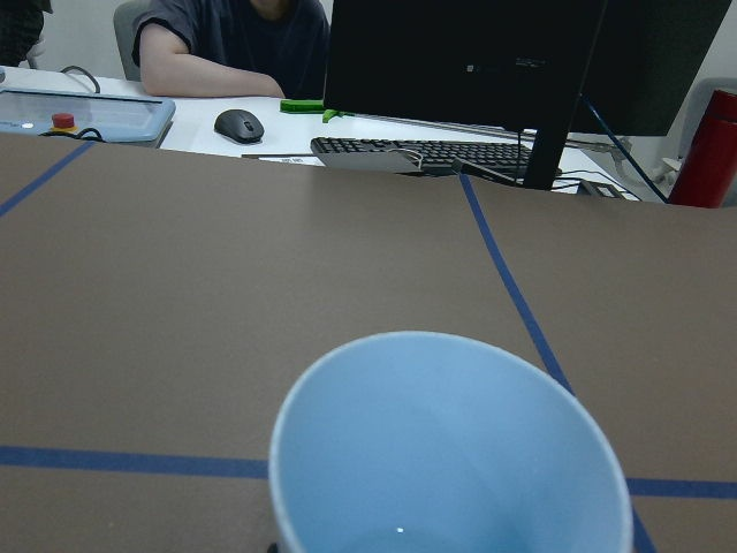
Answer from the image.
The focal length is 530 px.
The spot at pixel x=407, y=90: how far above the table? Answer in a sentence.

Measured up from the table, the spot at pixel x=407, y=90 is at 6.4 cm.

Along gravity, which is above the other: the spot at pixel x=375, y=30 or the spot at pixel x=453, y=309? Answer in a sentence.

Of the spot at pixel x=375, y=30 and the spot at pixel x=453, y=309, the spot at pixel x=375, y=30 is higher.

